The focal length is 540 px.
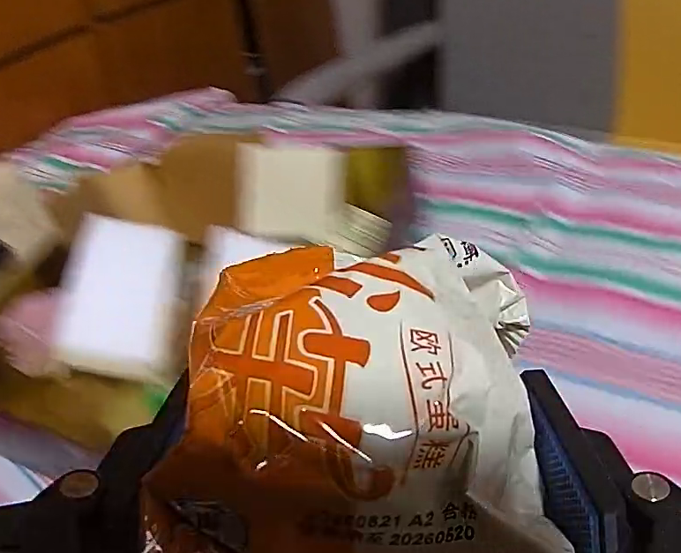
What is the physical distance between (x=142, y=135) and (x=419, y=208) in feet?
1.423

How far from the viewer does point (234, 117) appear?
2.166 ft

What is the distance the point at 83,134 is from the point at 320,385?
2.600 ft

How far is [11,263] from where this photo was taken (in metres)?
0.264

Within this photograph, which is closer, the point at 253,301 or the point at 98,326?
the point at 253,301

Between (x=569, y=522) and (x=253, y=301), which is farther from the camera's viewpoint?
(x=253, y=301)

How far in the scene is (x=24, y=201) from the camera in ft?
0.911

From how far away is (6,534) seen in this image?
0.068 metres

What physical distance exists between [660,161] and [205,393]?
418 mm

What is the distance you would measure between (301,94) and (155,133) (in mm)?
234

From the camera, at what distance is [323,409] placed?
0.079m

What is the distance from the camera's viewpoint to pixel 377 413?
79mm

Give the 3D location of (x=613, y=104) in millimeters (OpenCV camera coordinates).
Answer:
(476, -293, 827)

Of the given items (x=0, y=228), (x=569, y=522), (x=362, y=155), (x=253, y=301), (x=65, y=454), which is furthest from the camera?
(x=362, y=155)

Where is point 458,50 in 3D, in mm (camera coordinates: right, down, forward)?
(230, -441, 985)

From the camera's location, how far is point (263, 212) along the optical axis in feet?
0.954

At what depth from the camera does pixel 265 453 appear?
7.8cm

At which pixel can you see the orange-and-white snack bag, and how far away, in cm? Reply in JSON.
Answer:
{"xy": [356, 459], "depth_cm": 7.7}
